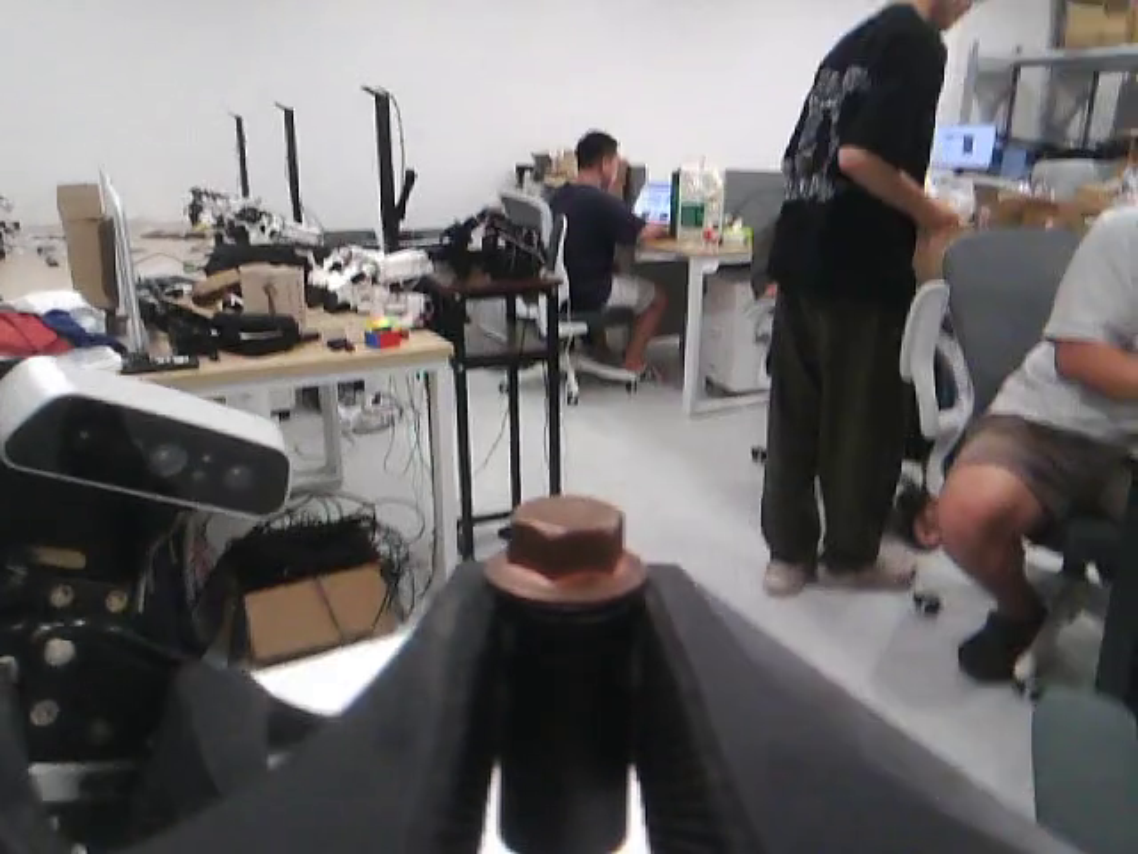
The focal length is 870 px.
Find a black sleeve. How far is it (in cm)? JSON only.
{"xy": [898, 105], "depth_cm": 181.7}
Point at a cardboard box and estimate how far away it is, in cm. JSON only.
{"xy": [317, 614], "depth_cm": 189.9}
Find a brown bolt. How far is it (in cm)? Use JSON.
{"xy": [566, 559], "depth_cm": 10.7}
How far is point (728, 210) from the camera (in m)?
3.957
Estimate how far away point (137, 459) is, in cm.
22.4
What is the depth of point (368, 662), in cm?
74.4
